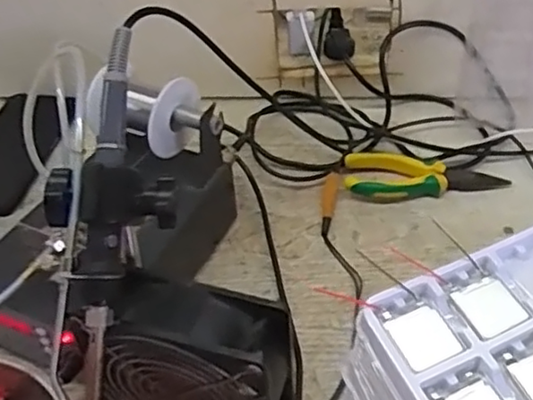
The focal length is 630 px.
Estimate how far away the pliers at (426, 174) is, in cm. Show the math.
Edges: (344, 180), (510, 182)
True size across the view ≈ 15.7 cm
Apparent size = √((510 - 344)² + (182 - 180)²) = 166 px
Depth = focal length × true size / apparent size = 630 × 15.7 / 166 = 59.6 cm
